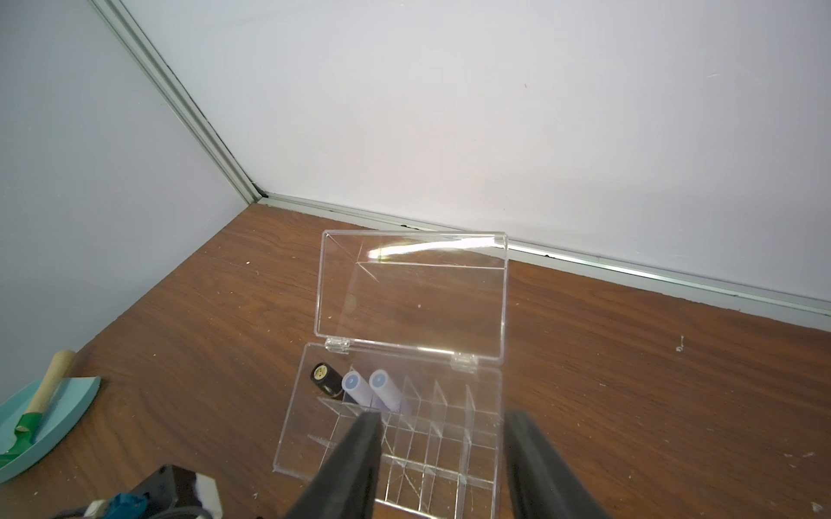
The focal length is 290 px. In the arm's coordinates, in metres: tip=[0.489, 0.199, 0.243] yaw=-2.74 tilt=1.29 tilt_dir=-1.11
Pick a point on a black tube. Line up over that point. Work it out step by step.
Black tube: at (323, 376)
Going straight down, the gripper lands: below the image
Gap right in the image: about -0.131 m
Gap up in the image: about 0.095 m
Image right, in the arm's axes = (cos(yaw), sin(yaw)) = (cos(-2.74), sin(-2.74)) = (-0.920, -0.391)
Image up, in the arm's axes = (-sin(yaw), cos(yaw)) = (0.391, -0.920)
Move = gap right * image right + gap up * image up = -0.131 * (-0.920, -0.391) + 0.095 * (0.391, -0.920) = (0.158, -0.036) m
Goal = tip + move = (0.489, 0.199) + (0.158, -0.036) = (0.647, 0.163) m
Length of the move = sqrt(0.158^2 + (-0.036)^2) = 0.162 m
Lined up to begin with (within 0.02 m)? 0.162 >= 0.02, so no
